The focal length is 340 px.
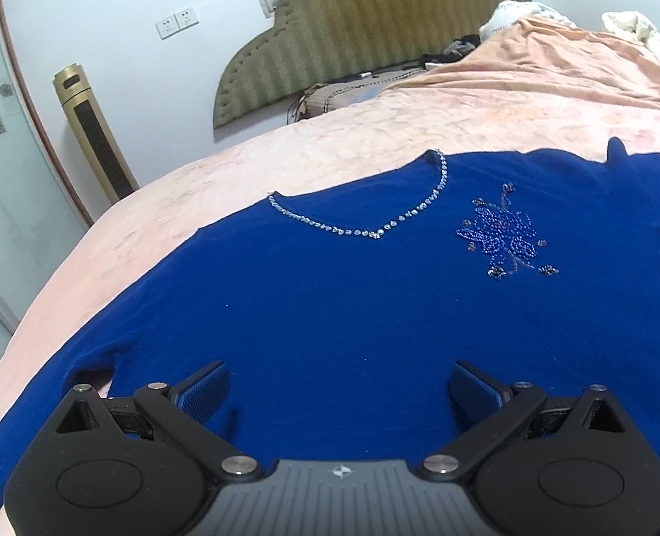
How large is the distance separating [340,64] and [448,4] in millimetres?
669

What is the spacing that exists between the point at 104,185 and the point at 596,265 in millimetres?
1362

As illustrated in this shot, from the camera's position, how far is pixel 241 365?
18.5 centimetres

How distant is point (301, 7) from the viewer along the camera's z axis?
110.8cm

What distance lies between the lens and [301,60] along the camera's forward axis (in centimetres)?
123.5

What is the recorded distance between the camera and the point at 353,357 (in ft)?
0.550

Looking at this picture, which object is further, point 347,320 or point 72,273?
point 72,273

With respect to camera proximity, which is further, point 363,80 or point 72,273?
point 363,80

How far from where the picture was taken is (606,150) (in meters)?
0.259

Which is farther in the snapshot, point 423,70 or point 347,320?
point 423,70

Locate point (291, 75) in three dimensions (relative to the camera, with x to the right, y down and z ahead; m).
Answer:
(-0.161, -0.794, 1.259)

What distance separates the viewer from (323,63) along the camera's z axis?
1.266m

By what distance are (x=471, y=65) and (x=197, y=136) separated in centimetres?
110.9

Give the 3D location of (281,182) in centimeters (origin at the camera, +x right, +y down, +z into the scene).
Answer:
(-6.0, -10.4, 41.0)

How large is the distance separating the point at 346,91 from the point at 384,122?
2.107 feet

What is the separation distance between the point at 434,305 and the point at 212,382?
0.119 meters

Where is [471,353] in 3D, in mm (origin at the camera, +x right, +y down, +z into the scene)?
(66, 40, 148)

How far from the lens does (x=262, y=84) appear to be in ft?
4.086

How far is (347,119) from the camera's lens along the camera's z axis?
0.580 metres

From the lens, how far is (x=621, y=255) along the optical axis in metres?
0.155

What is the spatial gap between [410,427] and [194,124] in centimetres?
144.9

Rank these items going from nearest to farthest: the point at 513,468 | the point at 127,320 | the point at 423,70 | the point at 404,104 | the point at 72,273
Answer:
the point at 513,468 → the point at 127,320 → the point at 72,273 → the point at 404,104 → the point at 423,70

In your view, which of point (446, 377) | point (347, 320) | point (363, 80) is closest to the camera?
point (446, 377)
